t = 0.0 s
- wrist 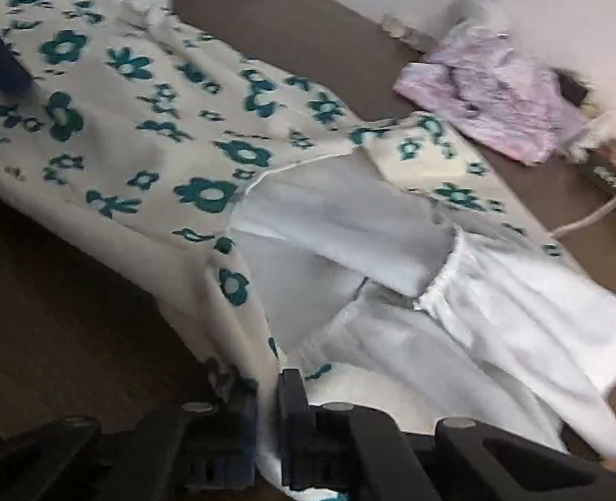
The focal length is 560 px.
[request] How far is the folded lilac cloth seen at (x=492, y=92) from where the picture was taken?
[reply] 58.6 centimetres
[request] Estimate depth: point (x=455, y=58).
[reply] 59.9 centimetres
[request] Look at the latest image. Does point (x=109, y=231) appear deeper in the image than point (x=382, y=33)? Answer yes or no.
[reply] No
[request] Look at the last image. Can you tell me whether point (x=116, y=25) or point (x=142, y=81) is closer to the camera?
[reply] Point (x=142, y=81)
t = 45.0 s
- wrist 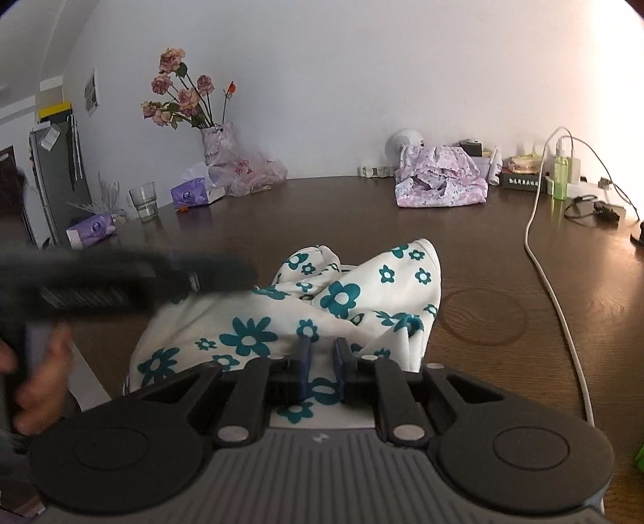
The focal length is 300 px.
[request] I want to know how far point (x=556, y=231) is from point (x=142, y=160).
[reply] 186.2 centimetres
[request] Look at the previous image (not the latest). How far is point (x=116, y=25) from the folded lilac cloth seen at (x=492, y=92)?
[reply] 41.1 centimetres
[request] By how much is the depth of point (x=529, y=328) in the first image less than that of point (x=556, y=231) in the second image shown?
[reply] 9.4 centimetres
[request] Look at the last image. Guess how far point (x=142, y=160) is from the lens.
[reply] 142.6 centimetres
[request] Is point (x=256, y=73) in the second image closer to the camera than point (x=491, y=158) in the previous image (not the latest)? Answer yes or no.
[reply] No
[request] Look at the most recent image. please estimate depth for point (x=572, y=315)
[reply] 18.9 centimetres
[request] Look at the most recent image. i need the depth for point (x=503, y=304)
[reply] 22.4 centimetres
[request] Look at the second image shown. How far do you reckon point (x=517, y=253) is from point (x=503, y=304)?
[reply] 11.4 centimetres
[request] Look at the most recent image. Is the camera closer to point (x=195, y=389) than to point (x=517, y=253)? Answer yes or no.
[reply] Yes
